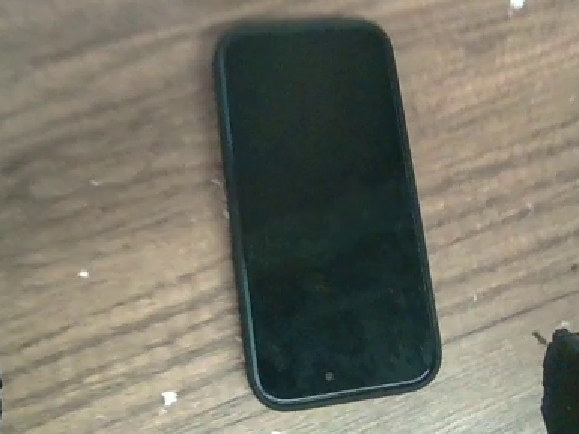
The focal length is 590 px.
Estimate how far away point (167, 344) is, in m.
0.23
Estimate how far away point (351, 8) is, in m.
0.26
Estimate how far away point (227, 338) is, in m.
0.23
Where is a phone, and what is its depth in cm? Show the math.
Location: (336, 290)
Endpoints: (297, 20), (349, 399)
Apparent size = √((349 - 297)² + (399 - 20)²) = 383 px
Real size ≈ 15.2 cm
Distance from the camera = focal length · real size / apparent size = 590 · 15.2 / 383 = 23.4 cm
